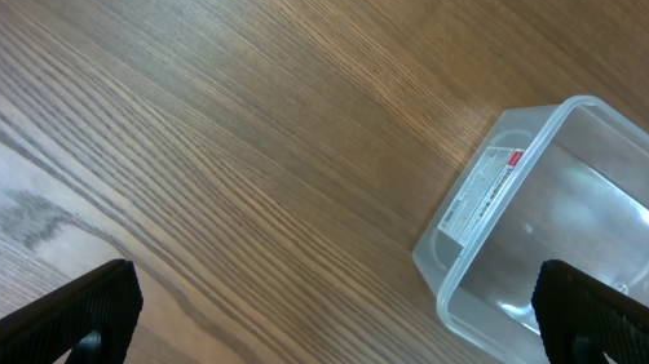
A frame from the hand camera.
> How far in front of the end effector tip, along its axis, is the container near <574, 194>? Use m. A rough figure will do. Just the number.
0.25
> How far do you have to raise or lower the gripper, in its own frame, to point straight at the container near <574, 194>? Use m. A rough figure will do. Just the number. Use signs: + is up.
-0.15
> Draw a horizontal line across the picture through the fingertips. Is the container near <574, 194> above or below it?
above
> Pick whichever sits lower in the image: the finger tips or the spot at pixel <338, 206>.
the finger tips
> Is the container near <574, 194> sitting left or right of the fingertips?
right
